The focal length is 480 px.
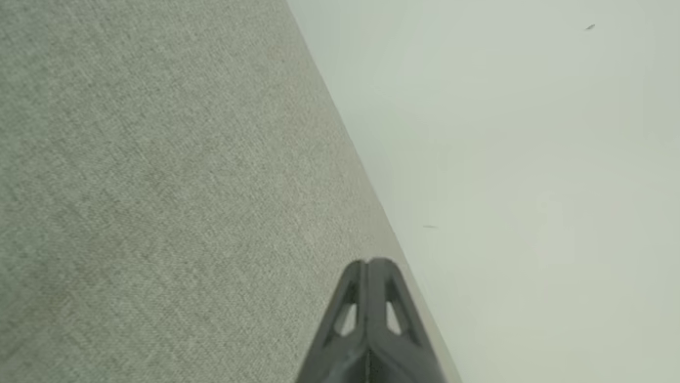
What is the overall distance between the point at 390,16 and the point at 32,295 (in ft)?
1.640

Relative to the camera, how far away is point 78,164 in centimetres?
17.8

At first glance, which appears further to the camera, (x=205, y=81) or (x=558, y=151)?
(x=558, y=151)

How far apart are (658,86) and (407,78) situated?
28.4 centimetres

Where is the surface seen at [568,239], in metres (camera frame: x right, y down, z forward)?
(0.308, 0.064, 0.625)

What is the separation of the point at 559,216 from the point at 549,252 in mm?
55

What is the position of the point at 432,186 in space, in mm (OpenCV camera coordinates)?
(123, -7, 633)

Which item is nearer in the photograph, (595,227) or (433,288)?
(595,227)

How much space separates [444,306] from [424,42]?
14.53 inches

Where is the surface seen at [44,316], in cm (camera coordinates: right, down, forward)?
(-9.3, 3.9, 14.8)

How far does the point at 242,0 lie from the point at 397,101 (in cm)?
26.6

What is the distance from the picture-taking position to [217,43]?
0.310 metres

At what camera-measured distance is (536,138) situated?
58.7 centimetres

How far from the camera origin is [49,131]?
172 millimetres

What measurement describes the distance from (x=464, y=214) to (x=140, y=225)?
512 millimetres

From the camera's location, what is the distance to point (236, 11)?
35.9 centimetres

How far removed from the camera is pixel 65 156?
0.174 metres

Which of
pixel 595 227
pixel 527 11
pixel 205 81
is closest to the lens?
pixel 205 81

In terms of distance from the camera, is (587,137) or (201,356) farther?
(587,137)

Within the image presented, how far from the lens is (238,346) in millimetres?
219

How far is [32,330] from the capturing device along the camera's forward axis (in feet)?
0.470

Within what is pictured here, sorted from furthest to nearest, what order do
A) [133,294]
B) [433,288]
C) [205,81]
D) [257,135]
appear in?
[433,288]
[257,135]
[205,81]
[133,294]

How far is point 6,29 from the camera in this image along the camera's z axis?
0.566 feet
